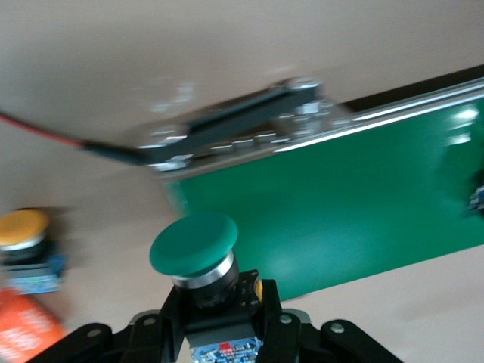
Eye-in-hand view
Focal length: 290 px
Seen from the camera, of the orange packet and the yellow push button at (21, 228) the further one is the orange packet.
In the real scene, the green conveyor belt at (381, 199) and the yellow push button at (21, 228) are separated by 0.290 meters, point to point.
